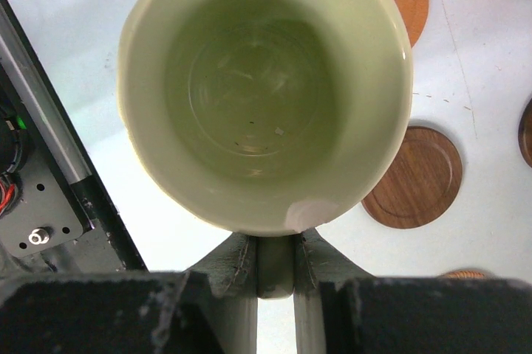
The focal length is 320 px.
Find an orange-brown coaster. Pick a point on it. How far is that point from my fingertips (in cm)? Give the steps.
Where the fingertips would meet: at (277, 214), depth ≈ 14.9 cm
Orange-brown coaster: at (411, 197), depth ≈ 27.4 cm
Ahead = object depth - fingertip depth = 27.4 - 14.9 = 12.5 cm
Right of the fingertips ≈ 11.6 cm
Down from the fingertips ≈ -0.1 cm
Total distance = sqrt(ahead^2 + right^2 + down^2) = sqrt(12.5^2 + 11.6^2 + (-0.1)^2) = 17.1 cm
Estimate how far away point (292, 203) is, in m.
0.11
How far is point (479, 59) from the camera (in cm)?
24.9
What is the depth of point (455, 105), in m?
0.26
